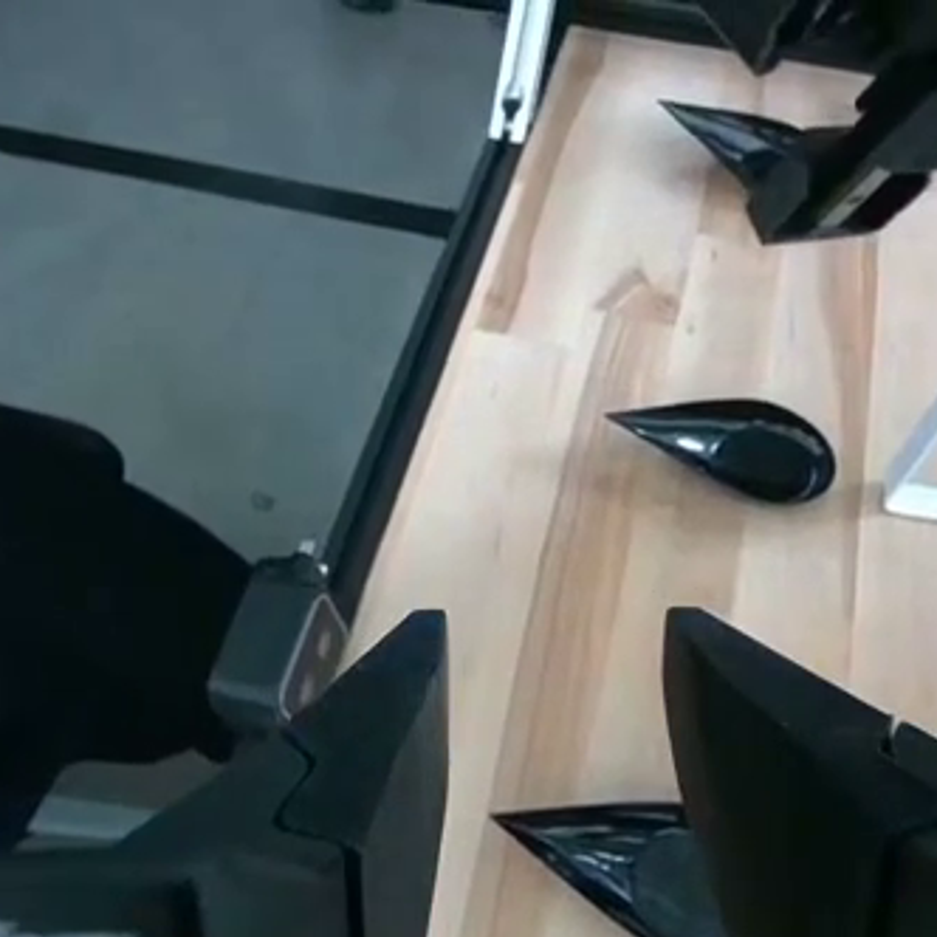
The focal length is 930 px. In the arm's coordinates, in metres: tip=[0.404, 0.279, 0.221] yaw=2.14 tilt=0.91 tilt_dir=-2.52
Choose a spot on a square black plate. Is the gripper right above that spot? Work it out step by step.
Square black plate: pixel (642, 859)
Where the gripper would land: (568, 918)
Error right in the picture ≈ 0.024 m
Error up in the picture ≈ 0.015 m
Picture right, in the arm's axes = (cos(yaw), sin(yaw)) = (cos(2.14), sin(2.14)) = (-0.539, 0.842)
Picture up, in the arm's axes = (-sin(yaw), cos(yaw)) = (-0.842, -0.539)
Move = error right * picture right + error up * picture up = 0.024 * (-0.539, 0.842) + 0.015 * (-0.842, -0.539) = (-0.026, 0.012) m
New position = tip + move = (0.404, 0.279) + (-0.026, 0.012) = (0.378, 0.291) m
Distance to move = sqrt((-0.026)^2 + 0.012^2) = 0.029 m
Lined up (within 0.02 m)? 0.029 >= 0.02, so no
